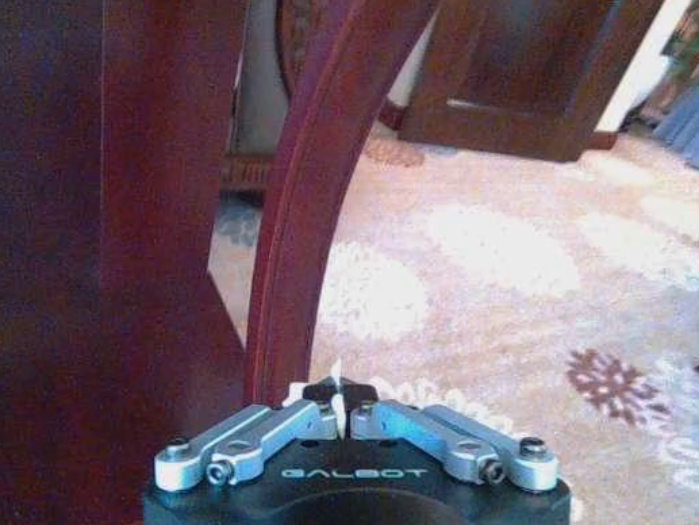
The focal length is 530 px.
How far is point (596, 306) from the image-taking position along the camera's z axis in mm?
1394

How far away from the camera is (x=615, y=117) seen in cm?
253.5

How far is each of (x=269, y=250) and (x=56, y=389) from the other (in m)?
0.407

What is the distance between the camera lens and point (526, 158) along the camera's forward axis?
7.365 ft

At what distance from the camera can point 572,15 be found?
1.940 meters

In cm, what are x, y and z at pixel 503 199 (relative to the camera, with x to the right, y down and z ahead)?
(51.4, -21.1, 182.2)

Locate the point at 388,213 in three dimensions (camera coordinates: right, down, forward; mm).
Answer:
(109, -140, 1522)

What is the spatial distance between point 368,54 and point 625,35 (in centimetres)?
205.2

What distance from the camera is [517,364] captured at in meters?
1.110

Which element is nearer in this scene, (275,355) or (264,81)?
(275,355)

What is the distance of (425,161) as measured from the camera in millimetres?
1919

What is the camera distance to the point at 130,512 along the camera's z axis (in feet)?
1.902

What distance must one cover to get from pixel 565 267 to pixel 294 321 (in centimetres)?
118.6

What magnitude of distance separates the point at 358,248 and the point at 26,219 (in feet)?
2.564

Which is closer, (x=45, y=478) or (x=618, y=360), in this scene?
(x=45, y=478)

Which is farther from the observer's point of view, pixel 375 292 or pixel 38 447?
pixel 375 292

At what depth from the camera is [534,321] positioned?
1262mm
